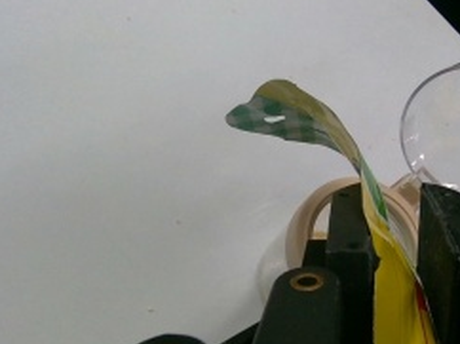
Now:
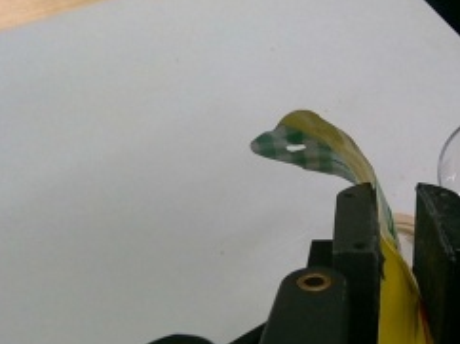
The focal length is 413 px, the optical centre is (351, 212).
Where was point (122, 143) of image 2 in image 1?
[71, 104]
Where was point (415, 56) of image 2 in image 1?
[387, 23]
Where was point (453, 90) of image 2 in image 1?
[425, 60]
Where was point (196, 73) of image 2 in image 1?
[154, 32]
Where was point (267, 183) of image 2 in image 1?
[229, 149]
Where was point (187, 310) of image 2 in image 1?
[143, 279]
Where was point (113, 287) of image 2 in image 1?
[61, 255]
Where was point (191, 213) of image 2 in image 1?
[147, 179]
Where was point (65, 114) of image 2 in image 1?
[5, 71]
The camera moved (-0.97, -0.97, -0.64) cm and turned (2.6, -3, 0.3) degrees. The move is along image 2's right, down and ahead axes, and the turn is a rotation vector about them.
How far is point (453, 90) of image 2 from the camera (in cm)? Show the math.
Same point in image 1: (425, 60)
Lens distortion: small
With the camera's turn undone = (425, 60) rotated by (-2.6, 3, -0.3) degrees = (445, 79)
Parallax in y = 79 - 90 = -11 px
Pixels from centre = 79 - 212 = -133 px
Depth = (focal length * move down - pixels from centre * move ahead) / parallax = (413 * (-0.97) - (-133) * (-0.64)) / (-11) = (-400.61 - 85.12) / (-11) = -485.73 / (-11) = 44.2 cm
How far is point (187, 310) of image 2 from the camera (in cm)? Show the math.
Same point in image 1: (143, 279)
Lens distortion: small
With the camera's turn undone = (143, 279) rotated by (-2.6, 3, -0.3) degrees = (168, 298)
Parallax in x = 168 - 187 = -19 px
Pixels from centre = 168 - 351 = -183 px
Depth = (focal length * move right - pixels from centre * move ahead) / parallax = (413 * (-0.97) - (-183) * (-0.64)) / (-19) = (-400.61 - 117.12) / (-19) = -517.73 / (-19) = 27.2 cm
